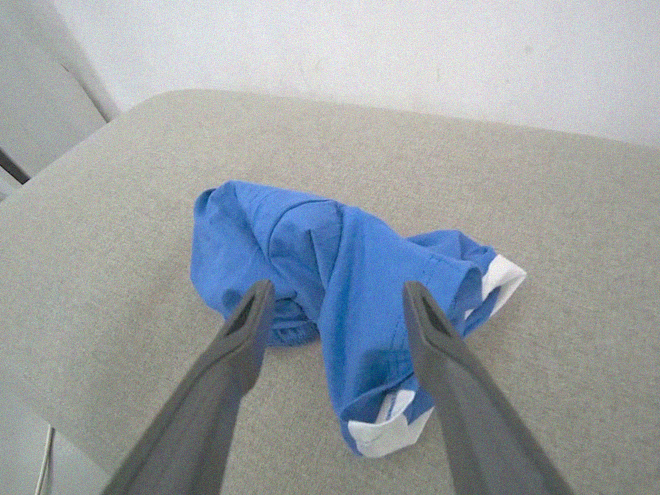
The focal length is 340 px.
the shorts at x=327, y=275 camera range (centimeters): 19.5
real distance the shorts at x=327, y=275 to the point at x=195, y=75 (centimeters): 81.4
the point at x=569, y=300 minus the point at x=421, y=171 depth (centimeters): -11.5
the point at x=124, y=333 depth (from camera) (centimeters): 30.1
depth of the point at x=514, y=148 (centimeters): 37.2
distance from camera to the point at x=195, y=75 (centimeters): 81.1
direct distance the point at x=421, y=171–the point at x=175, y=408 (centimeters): 33.5
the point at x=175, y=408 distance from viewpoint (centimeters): 6.7
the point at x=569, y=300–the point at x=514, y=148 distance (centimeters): 20.1
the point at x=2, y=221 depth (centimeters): 44.8
